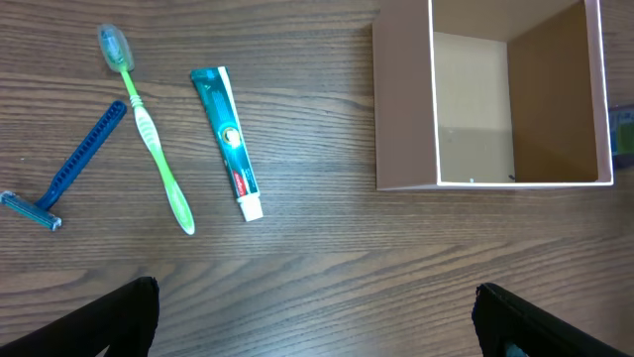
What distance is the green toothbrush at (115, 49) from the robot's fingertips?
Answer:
~27 centimeters
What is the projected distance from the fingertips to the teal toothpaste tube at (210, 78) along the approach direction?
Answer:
~23 centimeters
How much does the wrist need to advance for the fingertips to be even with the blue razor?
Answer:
~13 centimeters
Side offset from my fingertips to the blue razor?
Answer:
left: 21 centimeters
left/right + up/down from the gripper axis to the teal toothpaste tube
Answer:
left: 10 centimeters / up: 3 centimeters
